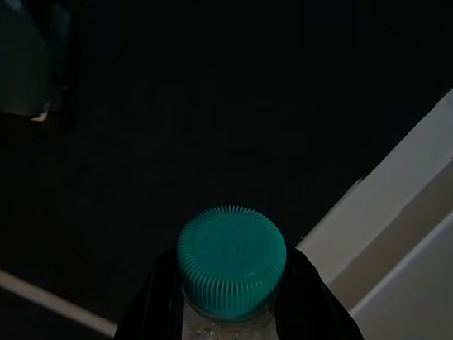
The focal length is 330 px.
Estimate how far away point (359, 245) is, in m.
0.722
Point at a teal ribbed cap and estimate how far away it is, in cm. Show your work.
Position in the image: (231, 248)
Opposite edges: (231, 206), (231, 319)
Size in the image = 319 - 206 = 113 px
True size ~ 3.1 cm
Depth = focal length * true size / size in the image = 330 * 3.1 / 113 = 9.1 cm
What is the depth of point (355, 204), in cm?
69.5
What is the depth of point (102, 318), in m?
0.644
